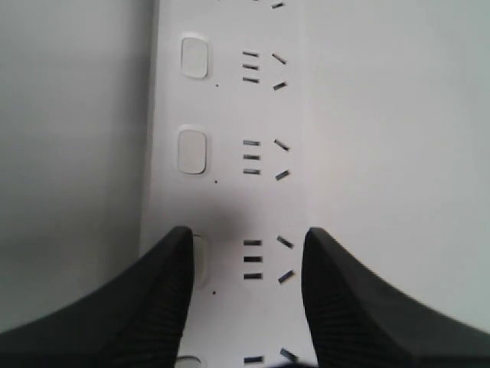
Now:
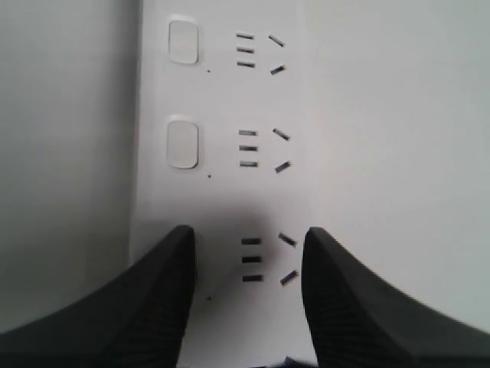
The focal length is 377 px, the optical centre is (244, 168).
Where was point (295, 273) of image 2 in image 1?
[292, 272]
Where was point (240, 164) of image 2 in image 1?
[244, 171]
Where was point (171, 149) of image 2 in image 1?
[181, 156]
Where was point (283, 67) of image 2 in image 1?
[285, 83]
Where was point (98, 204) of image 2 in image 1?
[110, 204]
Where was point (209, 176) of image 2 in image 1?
[215, 182]
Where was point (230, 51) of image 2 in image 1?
[236, 67]
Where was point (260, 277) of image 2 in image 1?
[260, 275]
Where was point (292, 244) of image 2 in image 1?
[289, 246]
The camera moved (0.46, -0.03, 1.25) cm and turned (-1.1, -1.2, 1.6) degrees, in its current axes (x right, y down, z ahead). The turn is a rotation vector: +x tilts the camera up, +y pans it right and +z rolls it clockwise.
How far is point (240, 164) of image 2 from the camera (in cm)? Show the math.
In image 1: (244, 171)
Lens distortion: small
Without the rotation = (244, 171) rotated by (1.1, 1.2, -1.6) degrees = (252, 164)
Parallax in x = 252 - 240 = 12 px
Pixels from centre = 252 - 244 = 8 px
Depth = (focal length * move right - pixels from centre * move ahead) / parallax = (377 * 0.46 - 8 * 1.25) / 12 = (173.42 - 10) / 12 = 163.42 / 12 = 13.6 cm
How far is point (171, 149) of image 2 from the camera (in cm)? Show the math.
In image 1: (181, 156)
Lens distortion: small
Without the rotation = (181, 156) rotated by (1.1, 1.2, -1.6) degrees = (189, 150)
Parallax in x = 189 - 171 = 18 px
Pixels from centre = 189 - 244 = -55 px
Depth = (focal length * move right - pixels from centre * move ahead) / parallax = (377 * 0.46 - (-55) * 1.25) / 18 = (173.42 - (-68.75)) / 18 = 242.17 / 18 = 13.5 cm
